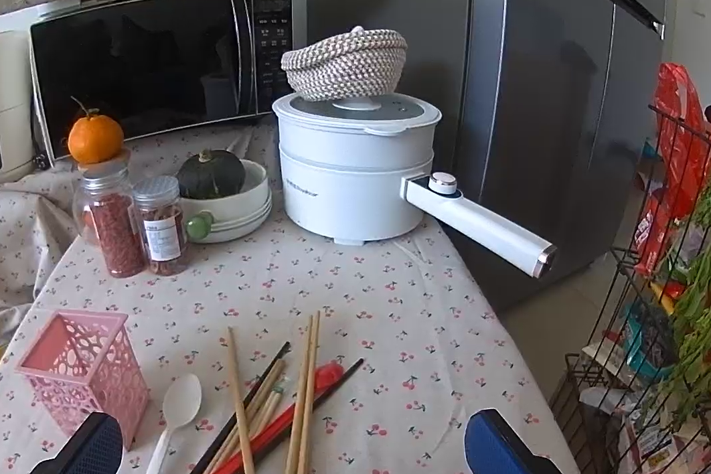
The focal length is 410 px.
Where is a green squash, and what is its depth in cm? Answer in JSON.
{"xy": [212, 175], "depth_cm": 54.7}
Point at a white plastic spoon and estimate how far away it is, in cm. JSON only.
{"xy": [183, 398], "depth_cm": 35.9}
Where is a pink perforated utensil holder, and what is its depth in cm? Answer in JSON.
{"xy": [75, 350], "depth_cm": 34.4}
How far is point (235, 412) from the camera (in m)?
0.36
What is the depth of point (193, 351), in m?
0.42
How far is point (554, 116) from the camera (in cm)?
59.2
